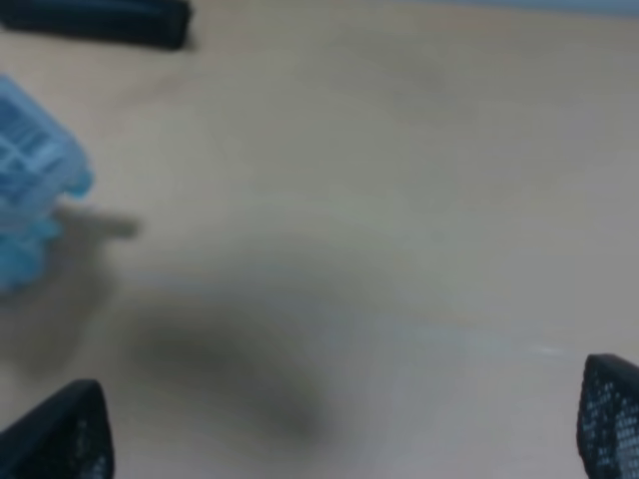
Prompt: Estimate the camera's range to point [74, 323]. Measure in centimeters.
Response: 39.9 centimeters

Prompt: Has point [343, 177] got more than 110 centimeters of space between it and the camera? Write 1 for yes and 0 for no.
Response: 0

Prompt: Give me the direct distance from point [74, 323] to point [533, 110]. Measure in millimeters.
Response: 391 millimeters

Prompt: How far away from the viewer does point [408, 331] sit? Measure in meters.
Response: 0.389 meters

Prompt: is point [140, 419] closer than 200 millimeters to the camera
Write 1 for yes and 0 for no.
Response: 0

